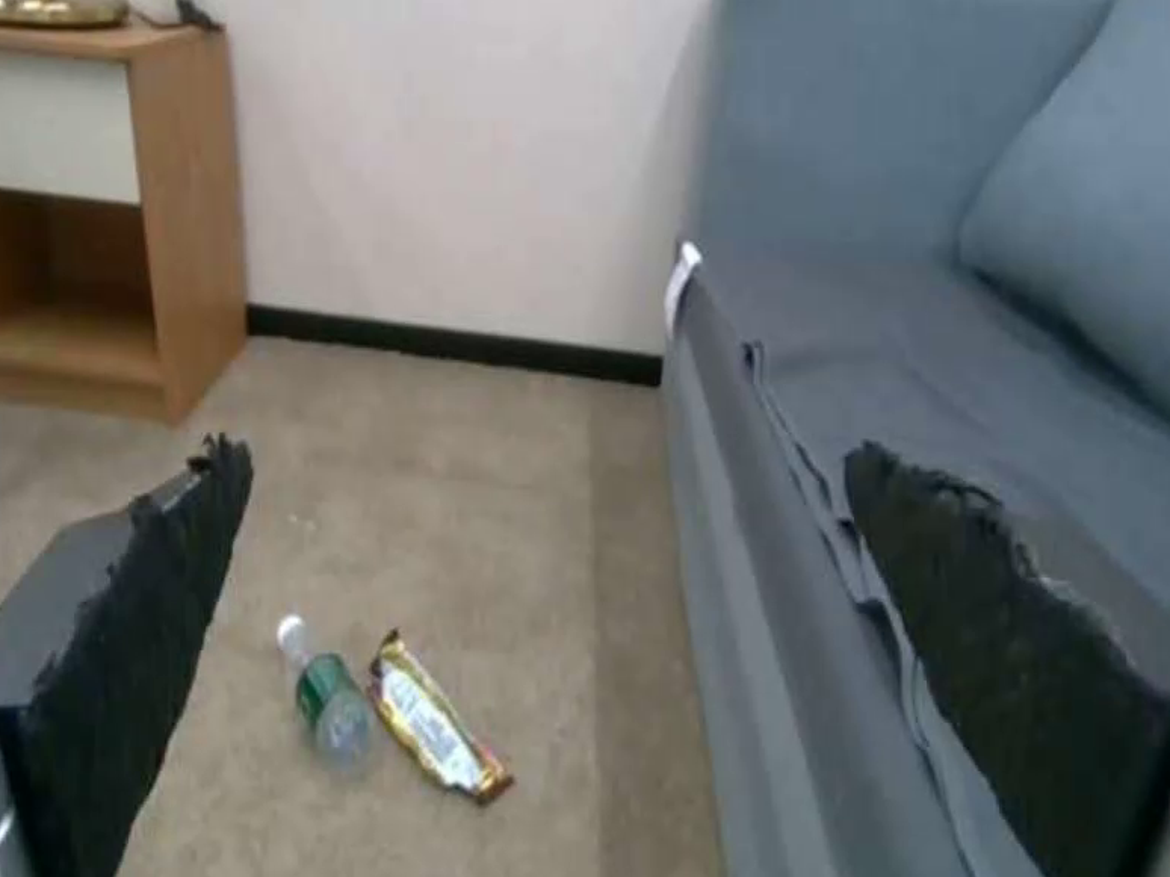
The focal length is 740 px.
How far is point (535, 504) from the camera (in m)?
1.136
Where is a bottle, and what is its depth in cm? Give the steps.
Position in the image: (333, 705)
Endpoints: (297, 701), (351, 678)
Span in pixels = √((351 − 297)² + (701 − 678)²) = 59 px
Physical span ≈ 5.9 cm
Distance = focal length × physical span / span in pixels = 740 × 5.9 / 59 = 74.0 cm
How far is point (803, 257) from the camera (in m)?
1.044
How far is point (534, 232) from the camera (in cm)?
136.9
